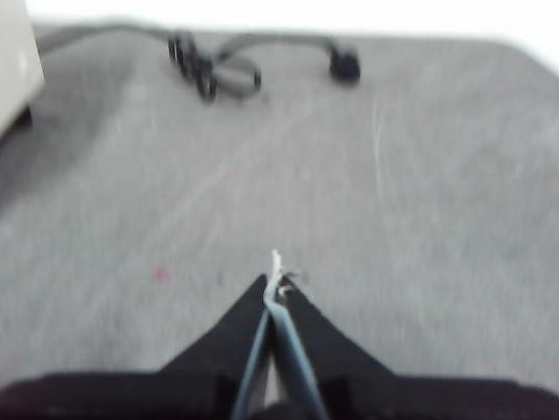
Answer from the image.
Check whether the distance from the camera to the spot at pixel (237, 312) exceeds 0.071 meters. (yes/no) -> yes
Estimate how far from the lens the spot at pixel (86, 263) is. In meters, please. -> Along the camera's viewing axis, the spot at pixel (86, 263) is 0.289 meters out.
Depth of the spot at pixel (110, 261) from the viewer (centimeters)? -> The distance from the camera to the spot at pixel (110, 261) is 29.2 centimeters.
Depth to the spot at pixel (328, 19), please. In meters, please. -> The spot at pixel (328, 19) sits 0.712 meters from the camera.
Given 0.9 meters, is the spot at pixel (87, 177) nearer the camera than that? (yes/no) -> yes
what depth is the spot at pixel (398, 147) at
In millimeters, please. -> The spot at pixel (398, 147) lies at roughly 439 millimeters from the camera.
